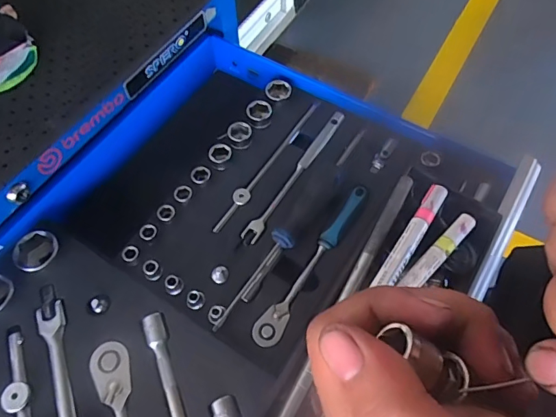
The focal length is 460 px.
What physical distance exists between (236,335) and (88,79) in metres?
0.281

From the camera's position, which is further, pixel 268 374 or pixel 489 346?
pixel 268 374

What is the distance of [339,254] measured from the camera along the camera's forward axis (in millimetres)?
446

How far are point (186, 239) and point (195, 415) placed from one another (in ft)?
0.519

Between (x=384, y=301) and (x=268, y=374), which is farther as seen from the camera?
(x=268, y=374)

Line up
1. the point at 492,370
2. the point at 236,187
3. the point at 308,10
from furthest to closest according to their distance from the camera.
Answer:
the point at 308,10
the point at 236,187
the point at 492,370

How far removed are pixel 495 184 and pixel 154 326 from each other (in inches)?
14.39

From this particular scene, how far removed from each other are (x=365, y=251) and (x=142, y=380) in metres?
0.217

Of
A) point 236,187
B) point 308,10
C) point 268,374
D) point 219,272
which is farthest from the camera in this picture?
point 308,10

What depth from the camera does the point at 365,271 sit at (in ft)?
1.211

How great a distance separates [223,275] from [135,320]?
8.7cm

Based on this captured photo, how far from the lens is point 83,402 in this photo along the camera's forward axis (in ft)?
1.224

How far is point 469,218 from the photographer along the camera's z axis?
382 mm

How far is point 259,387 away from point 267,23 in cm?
160.5

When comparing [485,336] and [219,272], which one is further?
[219,272]

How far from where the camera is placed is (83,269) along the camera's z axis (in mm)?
433

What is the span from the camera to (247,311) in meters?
0.414

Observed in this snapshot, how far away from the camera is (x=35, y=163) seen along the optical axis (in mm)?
417

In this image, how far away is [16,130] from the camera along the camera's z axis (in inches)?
16.24

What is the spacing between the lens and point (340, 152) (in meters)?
0.499

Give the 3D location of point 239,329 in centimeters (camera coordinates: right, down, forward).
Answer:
(-3.4, 10.7, 40.5)

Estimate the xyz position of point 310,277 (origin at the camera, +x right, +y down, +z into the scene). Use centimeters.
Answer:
(3.0, 6.5, 43.3)

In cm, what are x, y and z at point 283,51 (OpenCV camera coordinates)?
(2.2, -61.1, 179.0)
